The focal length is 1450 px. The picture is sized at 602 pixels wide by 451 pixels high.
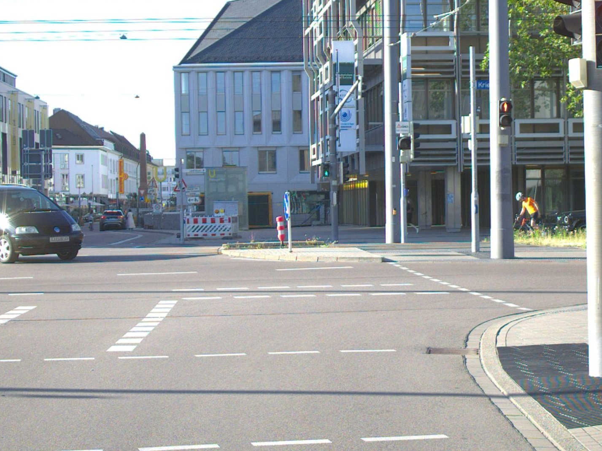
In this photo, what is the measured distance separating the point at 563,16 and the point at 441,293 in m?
38.0

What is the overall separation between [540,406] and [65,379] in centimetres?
396

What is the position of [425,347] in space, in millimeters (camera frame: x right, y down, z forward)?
(1233, 1208, 14308)

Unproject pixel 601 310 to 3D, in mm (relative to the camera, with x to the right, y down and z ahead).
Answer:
(3908, 1091, 18720)

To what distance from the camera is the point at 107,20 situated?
3434cm

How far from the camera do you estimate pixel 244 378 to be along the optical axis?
12098 millimetres

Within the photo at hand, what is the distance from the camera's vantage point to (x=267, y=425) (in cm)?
961

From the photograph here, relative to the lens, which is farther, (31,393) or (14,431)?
(31,393)

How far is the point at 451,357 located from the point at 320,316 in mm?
4708

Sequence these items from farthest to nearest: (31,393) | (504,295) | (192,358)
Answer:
(504,295) > (192,358) > (31,393)

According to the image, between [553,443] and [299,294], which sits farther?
[299,294]

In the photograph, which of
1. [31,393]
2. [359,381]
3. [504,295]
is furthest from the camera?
[504,295]

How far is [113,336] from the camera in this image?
1556 cm

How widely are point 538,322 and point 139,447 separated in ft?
29.8

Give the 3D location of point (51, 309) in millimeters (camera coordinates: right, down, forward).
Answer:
(-3364, 1124, 19538)

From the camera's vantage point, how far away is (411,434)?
9201mm

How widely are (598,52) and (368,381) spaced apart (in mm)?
51871

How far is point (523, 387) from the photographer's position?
11449 mm

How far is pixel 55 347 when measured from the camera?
14528 millimetres

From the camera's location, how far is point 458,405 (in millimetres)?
10465

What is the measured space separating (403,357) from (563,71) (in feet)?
162

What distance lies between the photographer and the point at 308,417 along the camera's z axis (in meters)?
9.89

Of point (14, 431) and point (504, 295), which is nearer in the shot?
point (14, 431)
